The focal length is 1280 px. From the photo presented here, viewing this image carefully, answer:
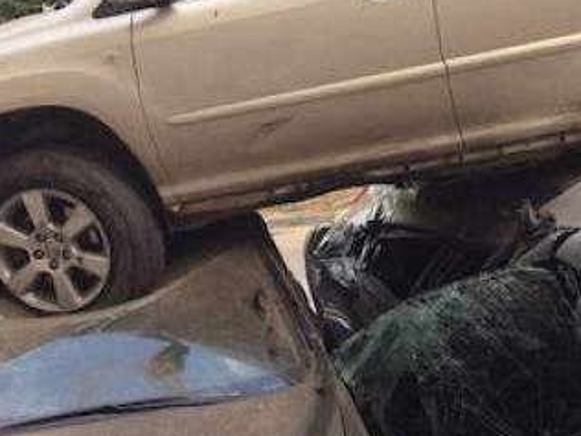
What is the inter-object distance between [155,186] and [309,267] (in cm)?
196

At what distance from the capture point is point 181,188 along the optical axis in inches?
187

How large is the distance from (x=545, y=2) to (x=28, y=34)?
1883 millimetres

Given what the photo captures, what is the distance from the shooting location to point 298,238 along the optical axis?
13.5m

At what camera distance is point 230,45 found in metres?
4.65

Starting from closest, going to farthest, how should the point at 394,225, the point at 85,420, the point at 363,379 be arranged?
the point at 85,420
the point at 363,379
the point at 394,225

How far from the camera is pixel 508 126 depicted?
4664 millimetres

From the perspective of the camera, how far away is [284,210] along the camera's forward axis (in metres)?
15.0

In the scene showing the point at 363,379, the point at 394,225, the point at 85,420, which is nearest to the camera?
the point at 85,420

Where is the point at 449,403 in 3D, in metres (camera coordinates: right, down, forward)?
(0.50, 0.59, 4.01)

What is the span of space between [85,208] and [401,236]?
1609 mm

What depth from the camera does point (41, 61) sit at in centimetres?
471

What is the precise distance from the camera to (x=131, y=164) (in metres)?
4.87

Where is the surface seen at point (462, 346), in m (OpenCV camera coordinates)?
(0.54, 0.40, 3.98)

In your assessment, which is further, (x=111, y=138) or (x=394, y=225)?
(x=394, y=225)

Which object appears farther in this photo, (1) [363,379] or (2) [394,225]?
(2) [394,225]

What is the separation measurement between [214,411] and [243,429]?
169mm

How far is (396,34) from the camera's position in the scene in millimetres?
4613

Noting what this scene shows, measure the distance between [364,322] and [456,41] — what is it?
135 cm

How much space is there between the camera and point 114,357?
3863 millimetres

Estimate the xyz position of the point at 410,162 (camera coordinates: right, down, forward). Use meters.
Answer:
(0.45, -0.20, 4.72)

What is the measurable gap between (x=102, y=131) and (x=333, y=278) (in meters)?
1.70
